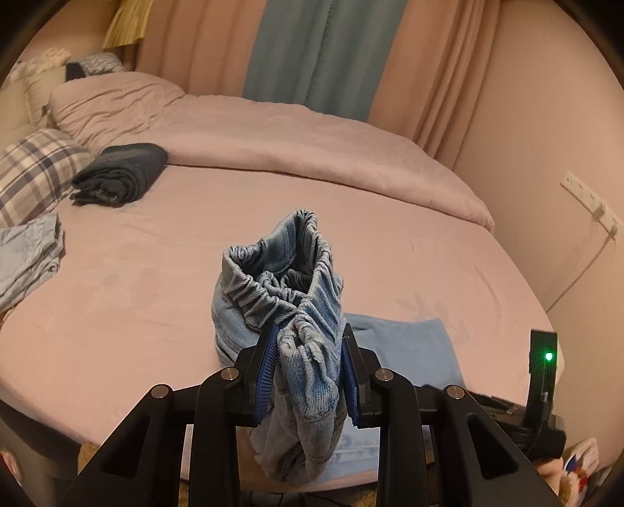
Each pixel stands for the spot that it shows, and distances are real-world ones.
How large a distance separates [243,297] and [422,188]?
710 mm

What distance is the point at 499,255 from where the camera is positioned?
603mm

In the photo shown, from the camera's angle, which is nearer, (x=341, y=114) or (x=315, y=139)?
(x=315, y=139)

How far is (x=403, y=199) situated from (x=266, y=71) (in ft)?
3.205

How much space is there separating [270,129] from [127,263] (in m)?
0.634

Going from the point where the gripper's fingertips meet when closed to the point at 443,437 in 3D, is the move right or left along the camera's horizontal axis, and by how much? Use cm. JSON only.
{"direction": "right", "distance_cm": 4.0}

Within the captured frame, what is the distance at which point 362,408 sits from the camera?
0.211 ft

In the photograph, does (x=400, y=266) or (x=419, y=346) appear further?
(x=400, y=266)

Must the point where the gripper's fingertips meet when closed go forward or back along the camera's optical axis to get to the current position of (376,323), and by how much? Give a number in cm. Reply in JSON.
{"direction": "forward", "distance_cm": 18.2}

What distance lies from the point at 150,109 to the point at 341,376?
1.067 metres

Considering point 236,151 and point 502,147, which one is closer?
point 236,151

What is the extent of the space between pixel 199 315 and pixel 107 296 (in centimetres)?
14.6

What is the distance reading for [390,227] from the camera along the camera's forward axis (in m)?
0.534

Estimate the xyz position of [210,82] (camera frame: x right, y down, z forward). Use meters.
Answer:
(-0.525, -0.966, 0.924)

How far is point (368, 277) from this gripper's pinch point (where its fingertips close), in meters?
0.285

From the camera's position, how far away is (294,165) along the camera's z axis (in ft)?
1.947

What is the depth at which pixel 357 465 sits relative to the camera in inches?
6.98

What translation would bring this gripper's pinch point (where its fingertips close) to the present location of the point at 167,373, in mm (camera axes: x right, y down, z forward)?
(-153, 80, 78)

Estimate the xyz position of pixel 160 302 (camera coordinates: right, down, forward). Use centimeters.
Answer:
(-19.4, 4.6, 26.8)

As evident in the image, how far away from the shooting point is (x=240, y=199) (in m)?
0.485

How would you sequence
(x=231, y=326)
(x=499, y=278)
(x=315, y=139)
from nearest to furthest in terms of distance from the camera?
(x=231, y=326) → (x=499, y=278) → (x=315, y=139)

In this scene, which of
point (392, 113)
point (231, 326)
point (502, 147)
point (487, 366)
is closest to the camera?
point (231, 326)

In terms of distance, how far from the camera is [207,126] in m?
0.638

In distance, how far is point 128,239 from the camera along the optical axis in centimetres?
32.6

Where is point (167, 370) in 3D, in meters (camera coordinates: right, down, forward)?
(-0.154, 0.112, 0.211)

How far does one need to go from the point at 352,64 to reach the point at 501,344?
1.323 meters

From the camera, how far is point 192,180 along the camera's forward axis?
0.503 metres
